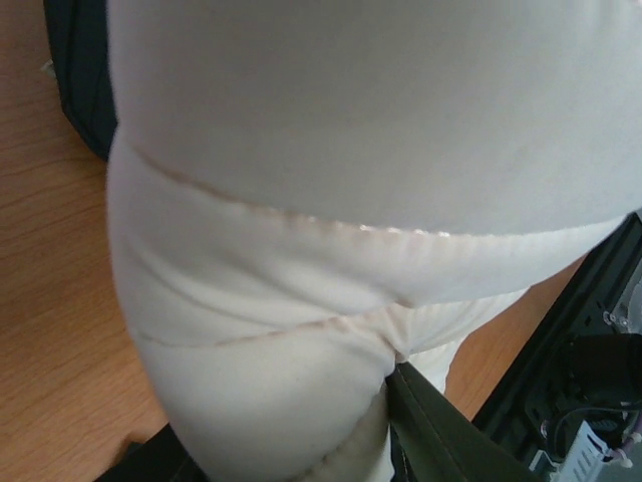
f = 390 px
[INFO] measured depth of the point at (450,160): 6.9 cm
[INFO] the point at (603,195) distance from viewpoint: 8.6 cm
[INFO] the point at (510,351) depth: 37.7 cm
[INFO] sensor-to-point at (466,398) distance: 33.6 cm
